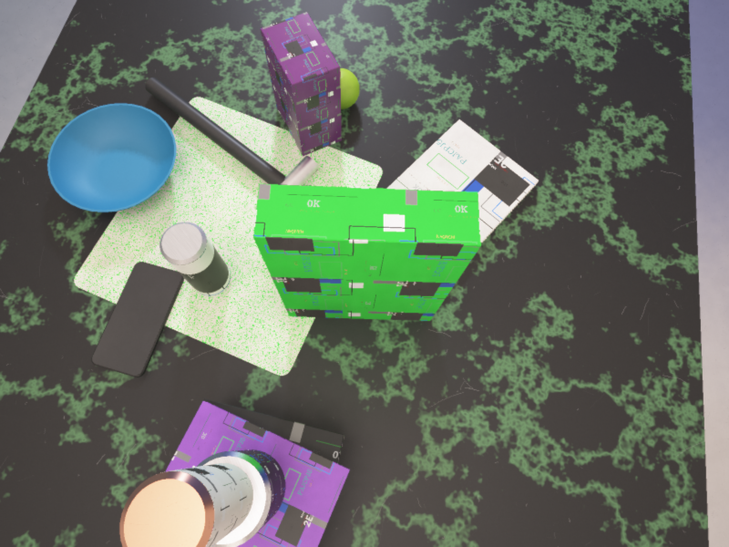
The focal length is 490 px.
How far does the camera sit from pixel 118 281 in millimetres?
681

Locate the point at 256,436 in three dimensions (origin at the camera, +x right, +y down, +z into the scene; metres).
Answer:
(-0.115, 0.173, 0.525)

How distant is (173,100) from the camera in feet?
2.462

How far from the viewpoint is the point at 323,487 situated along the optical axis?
51.1 cm

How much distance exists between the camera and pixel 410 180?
2.398ft

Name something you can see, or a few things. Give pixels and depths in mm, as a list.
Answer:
- hammer (230, 140): 731 mm
- bowl (112, 158): 739 mm
- box (304, 82): 611 mm

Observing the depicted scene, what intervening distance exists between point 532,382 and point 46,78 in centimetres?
87.1

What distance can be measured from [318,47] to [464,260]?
14.00 inches

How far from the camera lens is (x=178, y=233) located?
563 mm

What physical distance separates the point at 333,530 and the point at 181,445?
0.212 meters

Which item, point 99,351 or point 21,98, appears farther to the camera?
point 21,98

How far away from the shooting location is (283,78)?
0.630 m

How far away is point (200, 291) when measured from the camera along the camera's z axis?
65.5 cm

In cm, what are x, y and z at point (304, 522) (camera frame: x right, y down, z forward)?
(-6.0, 25.3, 49.9)

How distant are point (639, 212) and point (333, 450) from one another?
570 millimetres

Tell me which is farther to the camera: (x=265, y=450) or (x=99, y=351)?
(x=99, y=351)

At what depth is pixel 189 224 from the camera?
1.861 ft

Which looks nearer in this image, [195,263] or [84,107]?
[195,263]
